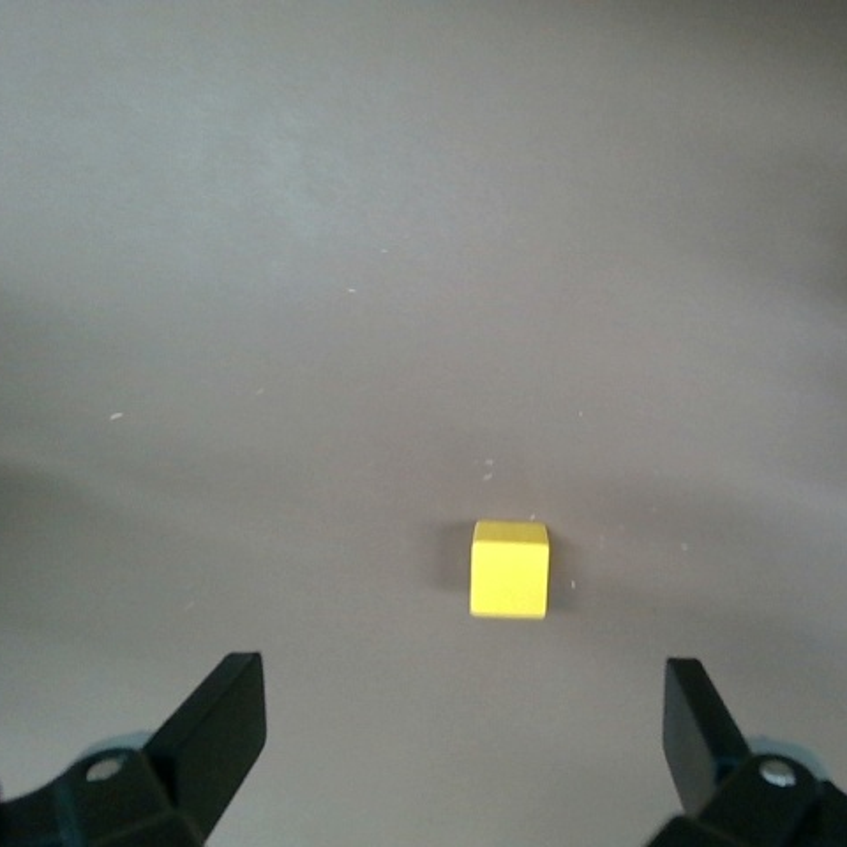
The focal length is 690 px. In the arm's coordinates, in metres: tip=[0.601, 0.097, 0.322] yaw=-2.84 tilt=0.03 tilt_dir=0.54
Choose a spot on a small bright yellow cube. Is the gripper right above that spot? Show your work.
Small bright yellow cube: at (509, 547)
Where the gripper would land: (510, 455)
Error right in the image ~ 0.000 m
Error up in the image ~ -0.053 m
Image right, in the arm's axes = (cos(yaw), sin(yaw)) = (cos(-2.84), sin(-2.84)) = (-0.955, -0.297)
Image up, in the arm's axes = (-sin(yaw), cos(yaw)) = (0.297, -0.955)
Move = error right * image right + error up * image up = 0.000 * (-0.955, -0.297) + (-0.053) * (0.297, -0.955) = (-0.016, 0.051) m
Goal = tip + move = (0.601, 0.097) + (-0.016, 0.051) = (0.585, 0.148) m
Distance to move = sqrt((-0.016)**2 + 0.051**2) = 0.053 m
Lined up (within 0.02 m)? 0.053 >= 0.02, so no
